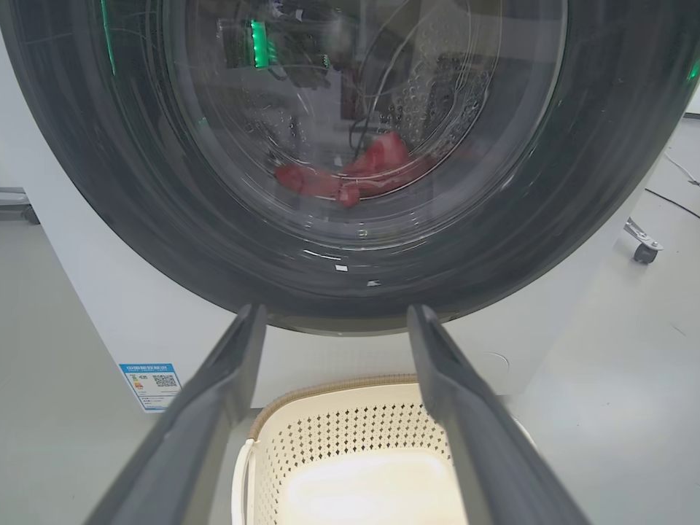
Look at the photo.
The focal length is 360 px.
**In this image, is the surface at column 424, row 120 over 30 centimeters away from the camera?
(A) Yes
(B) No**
(A)

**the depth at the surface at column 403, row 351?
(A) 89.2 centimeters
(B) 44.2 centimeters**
(B)

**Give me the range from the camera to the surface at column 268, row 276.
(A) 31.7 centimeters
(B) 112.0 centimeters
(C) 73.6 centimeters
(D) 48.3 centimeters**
(A)

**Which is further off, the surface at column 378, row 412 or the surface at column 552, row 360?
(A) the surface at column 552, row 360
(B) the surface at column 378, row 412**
(A)

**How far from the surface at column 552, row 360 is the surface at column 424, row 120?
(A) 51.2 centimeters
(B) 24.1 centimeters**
(A)

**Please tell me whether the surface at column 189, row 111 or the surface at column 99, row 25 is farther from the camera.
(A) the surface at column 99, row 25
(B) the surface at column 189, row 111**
(B)

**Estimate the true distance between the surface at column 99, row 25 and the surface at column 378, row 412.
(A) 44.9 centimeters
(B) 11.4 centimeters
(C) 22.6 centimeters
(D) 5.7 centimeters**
(A)

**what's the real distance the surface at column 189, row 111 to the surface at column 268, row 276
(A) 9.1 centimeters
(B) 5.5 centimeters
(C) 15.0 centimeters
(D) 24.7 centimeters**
(C)

